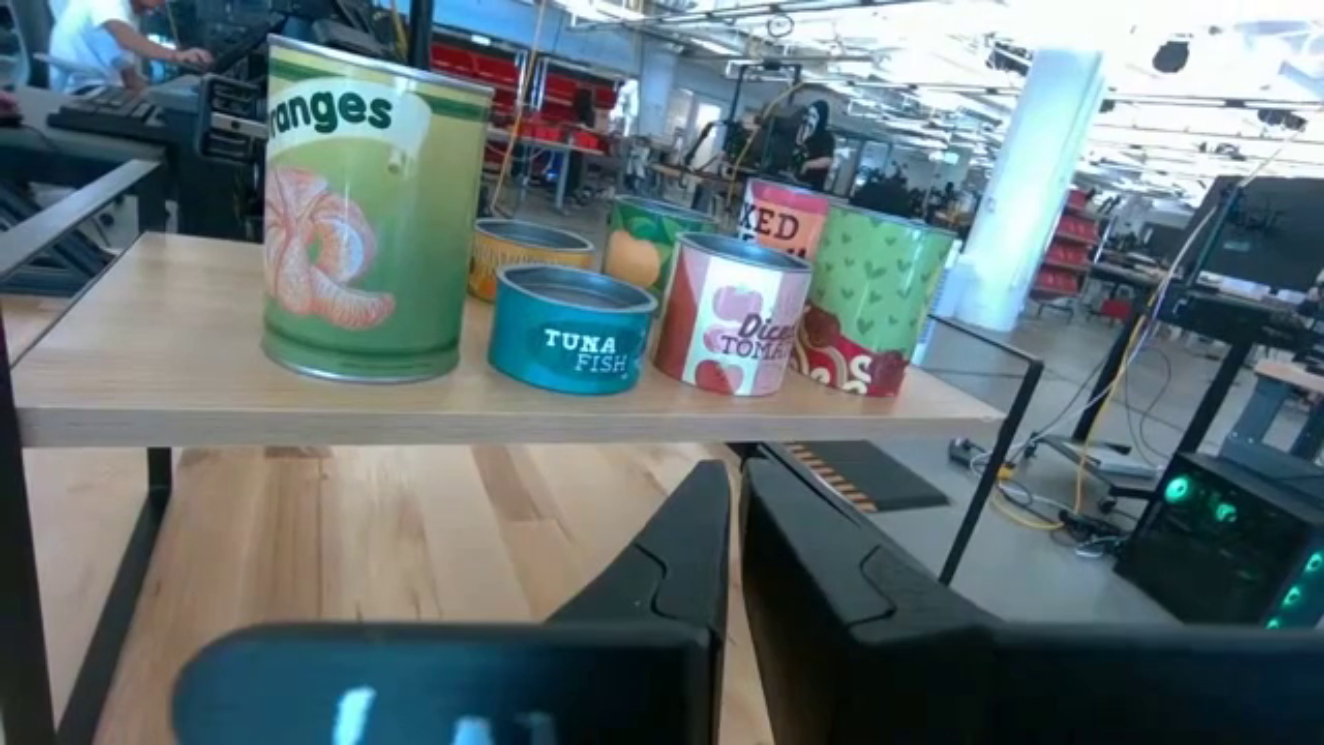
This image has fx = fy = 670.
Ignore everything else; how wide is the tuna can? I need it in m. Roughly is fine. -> 0.07 m
